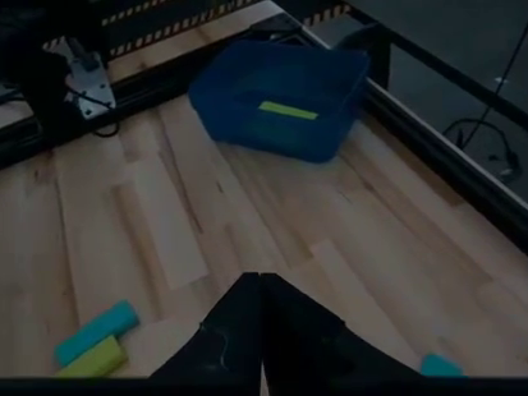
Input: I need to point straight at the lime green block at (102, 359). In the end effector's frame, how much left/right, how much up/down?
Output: Left by 4.4 in / down by 7.1 in
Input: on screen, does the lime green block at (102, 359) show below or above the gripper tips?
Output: Below
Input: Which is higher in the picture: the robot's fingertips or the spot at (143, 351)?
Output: The robot's fingertips
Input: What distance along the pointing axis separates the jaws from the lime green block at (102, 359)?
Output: Roughly 7.6 in
